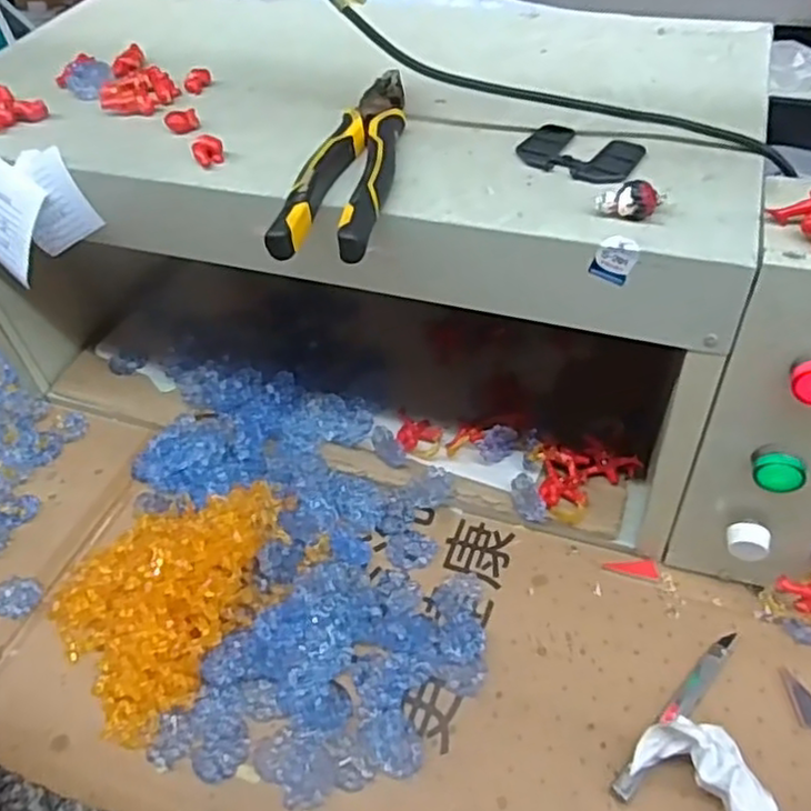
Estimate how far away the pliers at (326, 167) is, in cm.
42.8
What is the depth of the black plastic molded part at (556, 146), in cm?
42.9
